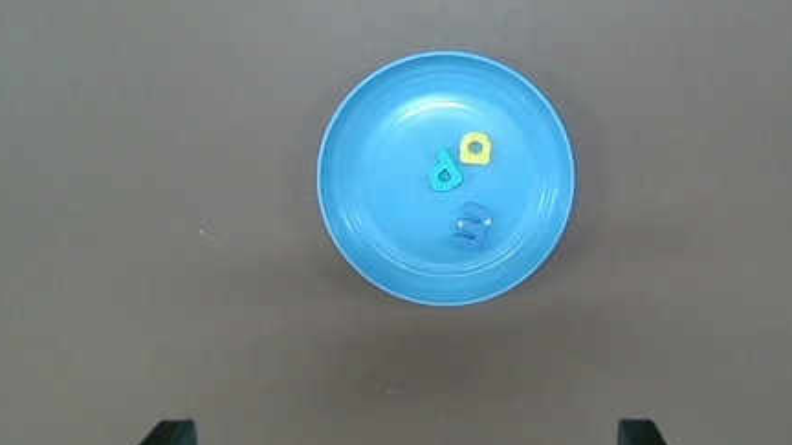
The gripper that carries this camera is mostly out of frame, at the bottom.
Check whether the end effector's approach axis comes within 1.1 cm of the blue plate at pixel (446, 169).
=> No.
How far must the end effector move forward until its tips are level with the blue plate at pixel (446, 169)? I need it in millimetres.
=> Approx. 402 mm.
